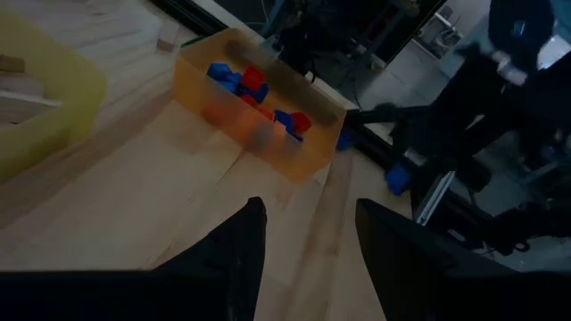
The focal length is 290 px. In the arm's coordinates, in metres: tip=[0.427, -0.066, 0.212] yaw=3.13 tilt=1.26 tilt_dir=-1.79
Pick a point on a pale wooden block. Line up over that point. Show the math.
Pale wooden block: pixel (22, 106)
Where the gripper would land: below the image
Gap right in the image ≈ -0.188 m
Gap up in the image ≈ 0.162 m
Image right, in the arm's axes = (cos(yaw), sin(yaw)) = (cos(3.13), sin(3.13)) = (-1.000, 0.012)
Image up, in the arm's axes = (-sin(yaw), cos(yaw)) = (-0.012, -1.000)
Move = gap right × image right + gap up × image up = -0.188 × (-1.000, 0.012) + 0.162 × (-0.012, -1.000) = (0.186, -0.164) m
New position = tip + move = (0.427, -0.066) + (0.186, -0.164) = (0.613, -0.230) m
Distance to move = √(0.186² + (-0.164)²) = 0.248 m
Lined up before the move (within 0.02 m)? 0.248 ≥ 0.02, so no
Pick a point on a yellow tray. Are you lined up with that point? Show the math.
Yellow tray: pixel (74, 81)
Where the gripper would land: below the image
Gap right in the image ≈ -0.169 m
Gap up in the image ≈ 0.207 m
Image right, in the arm's axes = (cos(yaw), sin(yaw)) = (cos(3.13), sin(3.13)) = (-1.000, 0.012)
Image up, in the arm's axes = (-sin(yaw), cos(yaw)) = (-0.012, -1.000)
Move = gap right × image right + gap up × image up = -0.169 × (-1.000, 0.012) + 0.207 × (-0.012, -1.000) = (0.167, -0.209) m
New position = tip + move = (0.427, -0.066) + (0.167, -0.209) = (0.594, -0.275) m
Distance to move = √(0.167² + (-0.209)²) = 0.268 m
Lined up (within 0.02 m)? 0.268 ≥ 0.02, so no
